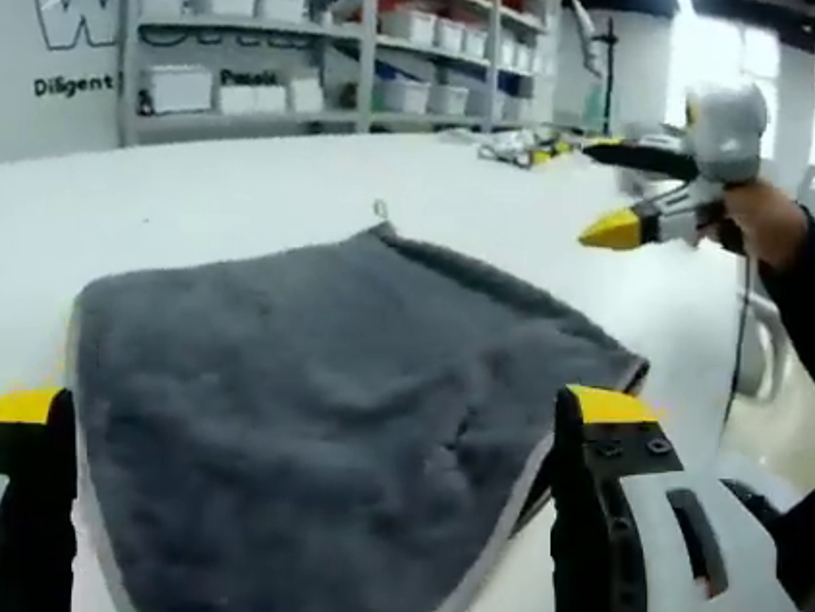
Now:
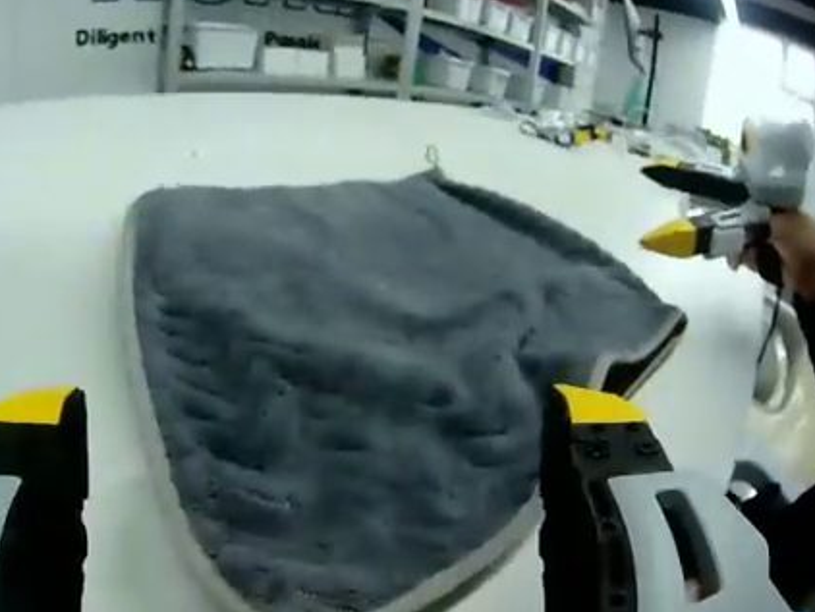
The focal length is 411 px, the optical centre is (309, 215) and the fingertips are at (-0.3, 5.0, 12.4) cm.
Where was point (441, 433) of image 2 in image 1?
[373, 531]
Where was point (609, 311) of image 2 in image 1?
[562, 371]
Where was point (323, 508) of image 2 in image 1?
[262, 606]
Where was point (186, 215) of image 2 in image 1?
[129, 306]
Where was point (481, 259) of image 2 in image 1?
[427, 328]
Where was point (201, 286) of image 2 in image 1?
[144, 389]
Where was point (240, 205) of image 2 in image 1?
[182, 289]
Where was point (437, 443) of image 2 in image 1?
[369, 541]
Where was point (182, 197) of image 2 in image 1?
[126, 286]
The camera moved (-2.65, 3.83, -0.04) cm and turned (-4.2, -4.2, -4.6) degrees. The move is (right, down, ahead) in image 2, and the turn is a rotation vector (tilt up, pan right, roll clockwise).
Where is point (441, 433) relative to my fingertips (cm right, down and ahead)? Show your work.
Match in image 1: (373, 531)
Lens distortion: too large to triangulate
Depth by eye ~ 14.4 cm
Right of the camera ~ 5.4 cm
Down from the camera ~ 8.9 cm
From the fingertips = (right, down, depth) - fingertips = (5.4, 8.9, 14.4) - (-0.3, 5.0, 12.4) = (5.7, 3.9, 2.0) cm
Between the fingers? no
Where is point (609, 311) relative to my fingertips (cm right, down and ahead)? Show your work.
Match in image 1: (562, 371)
Lens distortion: too large to triangulate
Depth by eye ~ 22.4 cm
Right of the camera ~ 20.9 cm
Down from the camera ~ 6.7 cm
From the fingertips = (right, down, depth) - fingertips = (20.9, 6.7, 22.4) - (-0.3, 5.0, 12.4) = (21.2, 1.7, 10.0) cm
Between the fingers? no
